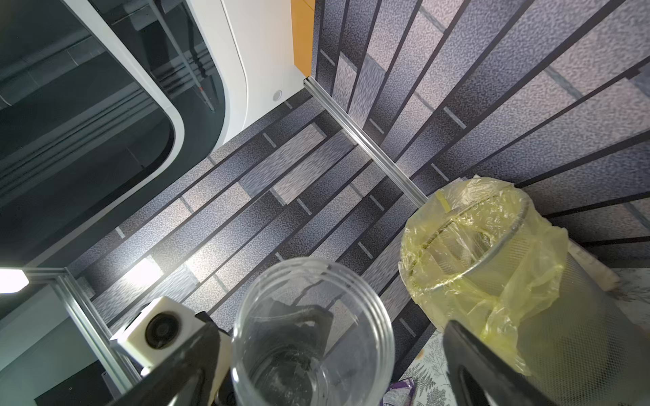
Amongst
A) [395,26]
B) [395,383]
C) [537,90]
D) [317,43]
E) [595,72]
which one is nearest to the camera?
[595,72]

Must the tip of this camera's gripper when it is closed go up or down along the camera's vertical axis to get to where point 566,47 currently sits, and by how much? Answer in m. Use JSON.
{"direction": "up", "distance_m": 0.281}

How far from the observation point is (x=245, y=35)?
1743mm

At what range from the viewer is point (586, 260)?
0.43 meters

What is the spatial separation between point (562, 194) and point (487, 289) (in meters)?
0.37

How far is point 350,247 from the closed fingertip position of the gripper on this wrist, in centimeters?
71.1

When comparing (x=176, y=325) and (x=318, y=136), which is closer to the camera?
(x=176, y=325)

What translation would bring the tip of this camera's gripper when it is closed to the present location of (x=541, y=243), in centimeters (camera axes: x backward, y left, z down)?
(-19.6, -27.3, -0.5)

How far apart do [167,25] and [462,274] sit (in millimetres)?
2080

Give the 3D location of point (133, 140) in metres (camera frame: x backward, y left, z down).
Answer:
(-1.859, 1.598, -0.488)

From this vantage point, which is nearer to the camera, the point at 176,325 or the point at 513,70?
the point at 176,325

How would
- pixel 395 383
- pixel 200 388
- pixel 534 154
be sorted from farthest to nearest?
pixel 395 383
pixel 534 154
pixel 200 388

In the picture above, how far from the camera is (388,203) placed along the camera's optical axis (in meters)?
0.85

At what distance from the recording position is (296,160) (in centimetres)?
84.6

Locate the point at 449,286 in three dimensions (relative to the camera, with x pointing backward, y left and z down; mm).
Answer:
(-319, -170, 107)

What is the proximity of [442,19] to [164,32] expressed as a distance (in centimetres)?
182.5

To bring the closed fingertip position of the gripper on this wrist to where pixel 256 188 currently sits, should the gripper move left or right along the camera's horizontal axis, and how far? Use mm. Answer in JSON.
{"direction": "left", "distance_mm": 253}

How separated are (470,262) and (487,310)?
0.21 meters

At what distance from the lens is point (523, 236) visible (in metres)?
0.29

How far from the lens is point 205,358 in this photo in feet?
0.29

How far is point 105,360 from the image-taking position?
2.105 ft

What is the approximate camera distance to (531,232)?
0.971 feet

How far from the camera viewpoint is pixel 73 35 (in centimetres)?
119.4

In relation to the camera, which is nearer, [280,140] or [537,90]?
[537,90]

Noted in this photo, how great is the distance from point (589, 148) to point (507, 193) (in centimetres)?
18.1

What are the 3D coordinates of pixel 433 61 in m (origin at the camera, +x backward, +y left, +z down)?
(-0.521, -0.242, -0.307)

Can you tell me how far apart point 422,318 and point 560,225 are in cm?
45.8
